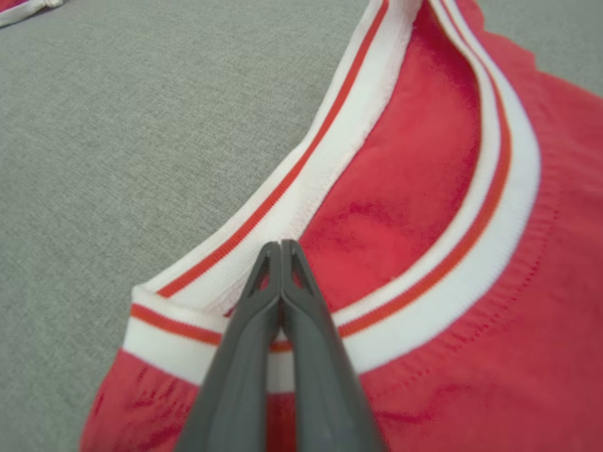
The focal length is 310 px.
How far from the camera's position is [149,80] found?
6.87 inches

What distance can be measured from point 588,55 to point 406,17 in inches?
5.15

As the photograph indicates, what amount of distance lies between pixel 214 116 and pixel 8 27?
0.267 metres

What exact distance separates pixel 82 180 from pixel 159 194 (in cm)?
4.4

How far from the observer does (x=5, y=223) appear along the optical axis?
0.430ft

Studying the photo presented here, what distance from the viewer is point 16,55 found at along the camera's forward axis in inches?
8.22

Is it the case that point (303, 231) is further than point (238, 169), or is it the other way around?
point (238, 169)

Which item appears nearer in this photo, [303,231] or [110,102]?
[303,231]

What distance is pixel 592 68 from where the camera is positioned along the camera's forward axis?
0.171 m

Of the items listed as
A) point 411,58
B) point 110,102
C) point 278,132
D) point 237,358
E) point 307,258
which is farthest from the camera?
point 110,102

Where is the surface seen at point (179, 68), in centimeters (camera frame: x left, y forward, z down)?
(7.3, 17.9, -9.5)

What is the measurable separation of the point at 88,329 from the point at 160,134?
95mm

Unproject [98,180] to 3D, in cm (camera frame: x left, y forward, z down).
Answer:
(9.6, 13.7, -2.2)

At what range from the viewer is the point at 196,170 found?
0.446 ft

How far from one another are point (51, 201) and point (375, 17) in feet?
0.537

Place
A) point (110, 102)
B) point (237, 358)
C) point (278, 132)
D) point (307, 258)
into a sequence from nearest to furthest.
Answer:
point (237, 358), point (307, 258), point (278, 132), point (110, 102)

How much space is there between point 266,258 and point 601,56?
0.732ft

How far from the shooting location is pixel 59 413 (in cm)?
9.5

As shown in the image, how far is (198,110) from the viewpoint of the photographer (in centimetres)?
15.7

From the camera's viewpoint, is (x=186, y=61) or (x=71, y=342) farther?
(x=186, y=61)

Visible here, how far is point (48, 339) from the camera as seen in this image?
10.6cm

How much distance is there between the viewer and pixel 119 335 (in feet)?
0.341

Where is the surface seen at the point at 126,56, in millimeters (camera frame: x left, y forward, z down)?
(115, 191, -112)
